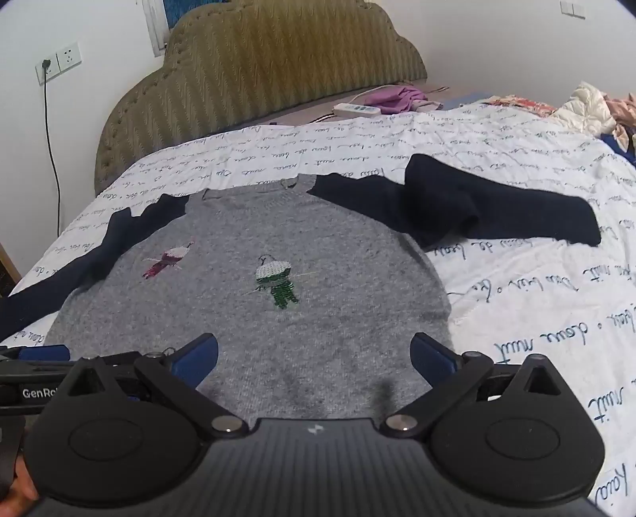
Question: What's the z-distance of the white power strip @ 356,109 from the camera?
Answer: 0.917 m

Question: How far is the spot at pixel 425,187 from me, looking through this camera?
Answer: 0.320 m

